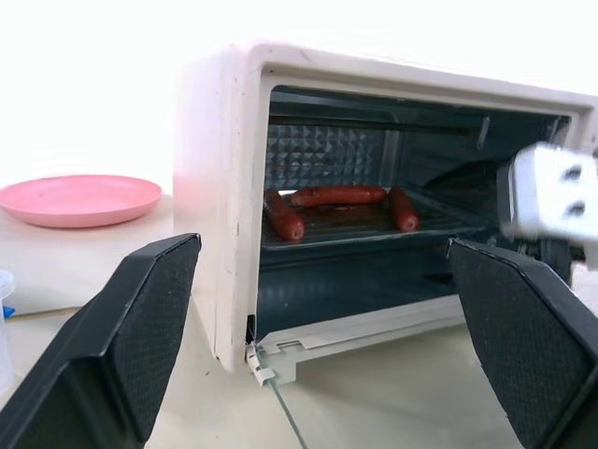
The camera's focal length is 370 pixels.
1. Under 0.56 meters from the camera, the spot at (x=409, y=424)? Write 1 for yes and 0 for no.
1
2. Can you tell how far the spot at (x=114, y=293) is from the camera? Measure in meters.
0.067 meters, roughly.
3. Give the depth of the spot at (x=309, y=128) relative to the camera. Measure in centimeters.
Its depth is about 44.1 centimeters.
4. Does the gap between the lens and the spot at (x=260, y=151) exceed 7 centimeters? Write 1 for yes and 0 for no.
1
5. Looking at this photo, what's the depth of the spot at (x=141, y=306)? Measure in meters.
It's roughly 0.066 meters from the lens.
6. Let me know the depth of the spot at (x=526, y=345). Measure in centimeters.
6.9 centimeters or so.
